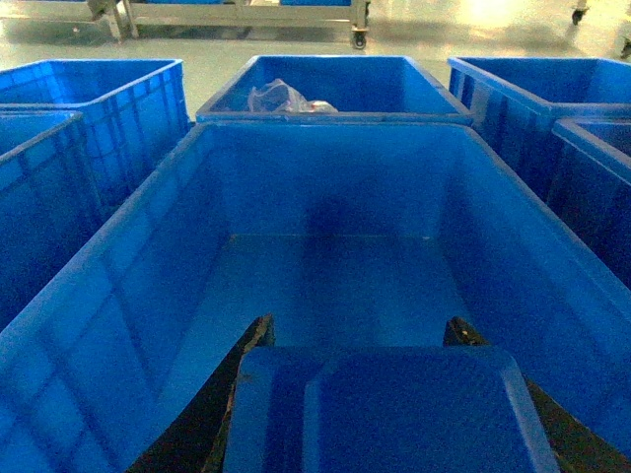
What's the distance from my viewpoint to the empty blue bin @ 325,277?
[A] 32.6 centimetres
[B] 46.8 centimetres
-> B
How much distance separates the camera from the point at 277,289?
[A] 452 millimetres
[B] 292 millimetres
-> A
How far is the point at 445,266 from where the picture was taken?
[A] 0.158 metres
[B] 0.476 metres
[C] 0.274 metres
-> B
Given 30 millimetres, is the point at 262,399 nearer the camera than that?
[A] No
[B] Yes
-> A
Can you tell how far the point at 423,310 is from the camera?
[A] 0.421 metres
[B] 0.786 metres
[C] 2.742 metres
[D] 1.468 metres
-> A
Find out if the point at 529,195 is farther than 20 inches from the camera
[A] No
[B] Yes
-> A
